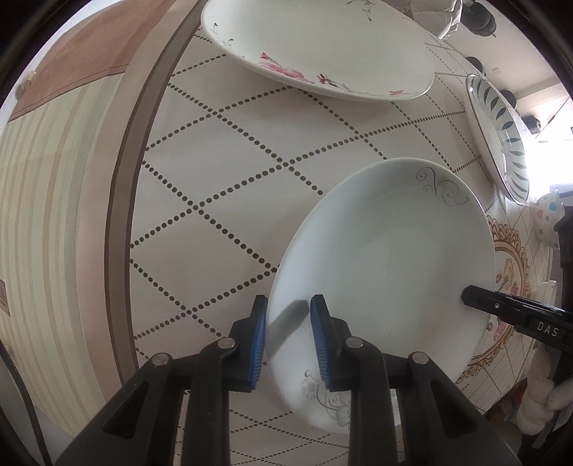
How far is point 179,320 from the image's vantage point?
0.404ft

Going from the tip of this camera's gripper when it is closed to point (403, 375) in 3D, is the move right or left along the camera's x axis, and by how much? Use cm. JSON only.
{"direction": "right", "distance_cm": 4.2}

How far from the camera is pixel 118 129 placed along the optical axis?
110 mm

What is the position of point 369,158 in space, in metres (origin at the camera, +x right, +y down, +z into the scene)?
(0.058, -0.061, 0.141)

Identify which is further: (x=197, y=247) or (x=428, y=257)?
(x=428, y=257)

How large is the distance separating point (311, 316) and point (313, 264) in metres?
0.03

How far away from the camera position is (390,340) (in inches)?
5.83

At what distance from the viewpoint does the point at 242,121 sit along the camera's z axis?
12.7 centimetres

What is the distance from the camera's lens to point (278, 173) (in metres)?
0.13

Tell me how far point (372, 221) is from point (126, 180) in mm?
169

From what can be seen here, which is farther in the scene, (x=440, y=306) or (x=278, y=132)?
(x=440, y=306)

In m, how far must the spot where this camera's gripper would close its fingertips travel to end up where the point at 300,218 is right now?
0.05

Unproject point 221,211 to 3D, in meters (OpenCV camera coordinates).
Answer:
(-0.040, -0.019, 0.126)

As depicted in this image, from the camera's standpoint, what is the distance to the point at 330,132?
5.35 inches

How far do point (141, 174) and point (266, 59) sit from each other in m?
0.12

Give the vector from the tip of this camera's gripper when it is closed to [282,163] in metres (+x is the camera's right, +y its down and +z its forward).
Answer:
(-0.003, -0.085, 0.001)

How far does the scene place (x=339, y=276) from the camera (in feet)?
0.45

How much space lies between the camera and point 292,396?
0.378 feet

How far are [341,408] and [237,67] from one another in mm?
265

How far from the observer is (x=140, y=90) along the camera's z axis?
0.11 metres

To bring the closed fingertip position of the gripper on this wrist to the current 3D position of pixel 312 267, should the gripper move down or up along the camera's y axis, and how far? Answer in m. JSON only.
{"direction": "up", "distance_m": 0.021}

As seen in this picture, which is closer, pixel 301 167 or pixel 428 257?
pixel 301 167

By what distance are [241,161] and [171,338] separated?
4.92 inches

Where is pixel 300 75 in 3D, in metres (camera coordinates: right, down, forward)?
(0.009, -0.121, 0.124)

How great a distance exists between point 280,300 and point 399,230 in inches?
3.93
